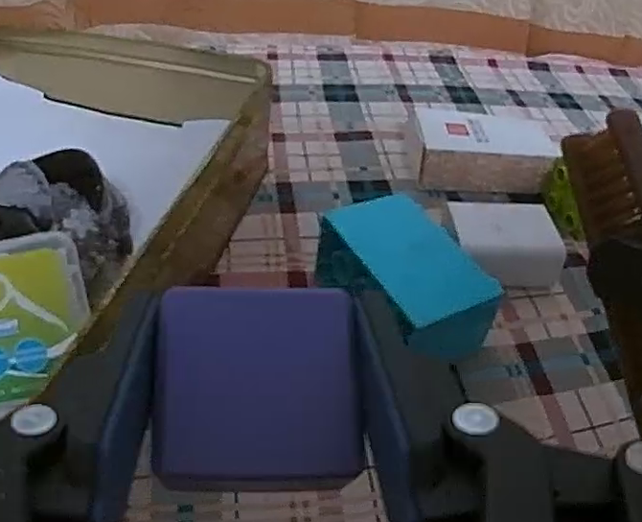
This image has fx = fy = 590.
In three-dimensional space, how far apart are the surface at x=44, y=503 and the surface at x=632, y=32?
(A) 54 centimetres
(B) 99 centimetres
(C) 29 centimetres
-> A
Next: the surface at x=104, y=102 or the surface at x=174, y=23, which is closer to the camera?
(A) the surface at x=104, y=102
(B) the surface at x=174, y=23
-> A
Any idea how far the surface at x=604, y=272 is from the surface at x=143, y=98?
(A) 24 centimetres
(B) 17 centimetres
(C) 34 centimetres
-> A
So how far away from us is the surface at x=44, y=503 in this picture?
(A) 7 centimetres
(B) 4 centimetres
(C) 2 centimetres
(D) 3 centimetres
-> A
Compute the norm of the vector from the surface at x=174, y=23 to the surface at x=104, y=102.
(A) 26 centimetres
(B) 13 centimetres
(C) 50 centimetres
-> B
